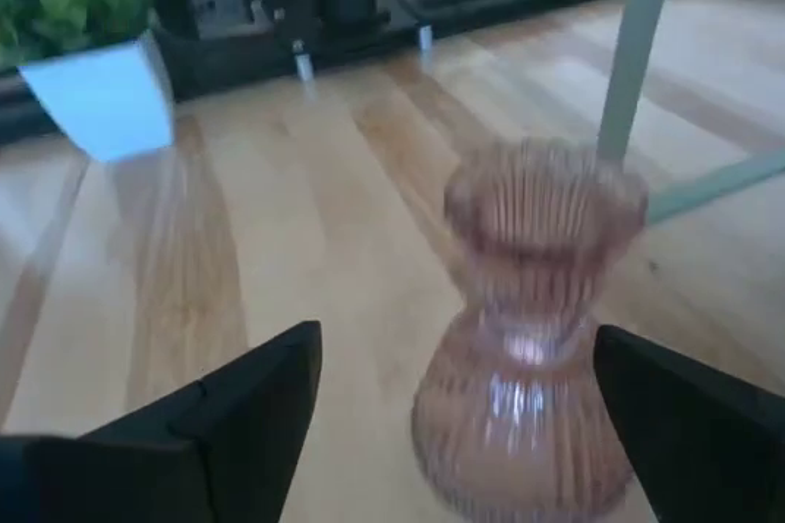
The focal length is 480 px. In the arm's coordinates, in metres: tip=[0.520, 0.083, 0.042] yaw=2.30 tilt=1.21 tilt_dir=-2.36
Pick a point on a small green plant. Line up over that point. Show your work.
Small green plant: pixel (25, 27)
Going straight down, the gripper lands at: (472, 440)
Gap right in the picture ≈ -0.213 m
Gap up in the picture ≈ 0.201 m
Picture right, in the arm's axes = (cos(yaw), sin(yaw)) = (cos(2.30), sin(2.30)) = (-0.666, 0.746)
Picture up, in the arm's axes = (-sin(yaw), cos(yaw)) = (-0.746, -0.666)
Move = gap right * picture right + gap up * picture up = -0.213 * (-0.666, 0.746) + 0.201 * (-0.746, -0.666) = (-0.008, -0.293) m
Goal = tip + move = (0.520, 0.083) + (-0.008, -0.293) = (0.512, -0.210) m
Length of the move = sqrt((-0.008)^2 + (-0.293)^2) = 0.293 m
Lined up already (within 0.02 m)? 0.293 >= 0.02, so no
